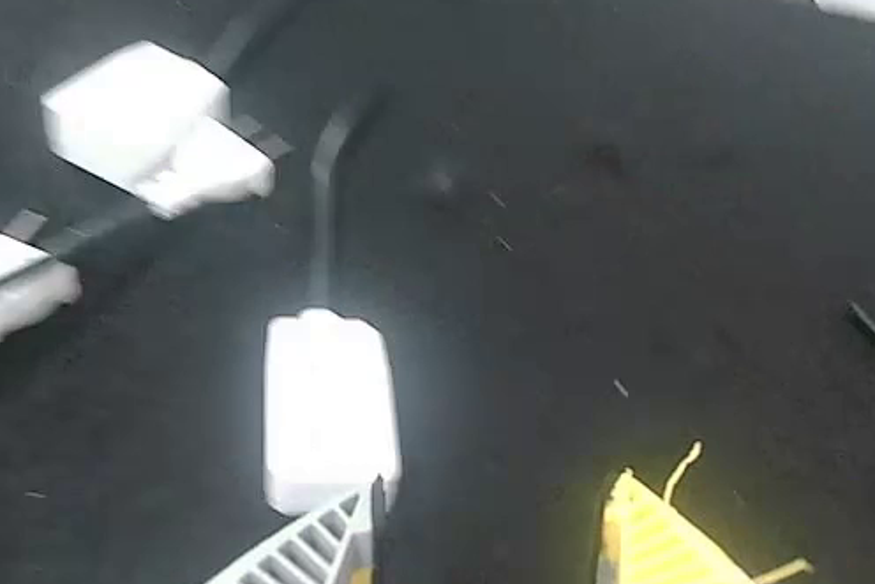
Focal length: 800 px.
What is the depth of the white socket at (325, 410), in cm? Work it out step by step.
True size ≈ 3.3 cm
Edges: (263, 414), (395, 407)
Apparent size = √((395 - 263)² + (414 - 407)²) = 132 px
Distance from the camera = focal length · true size / apparent size = 800 · 3.3 / 132 = 20.0 cm
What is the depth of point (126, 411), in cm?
20.2
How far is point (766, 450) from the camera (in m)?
0.249
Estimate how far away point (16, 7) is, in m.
0.279
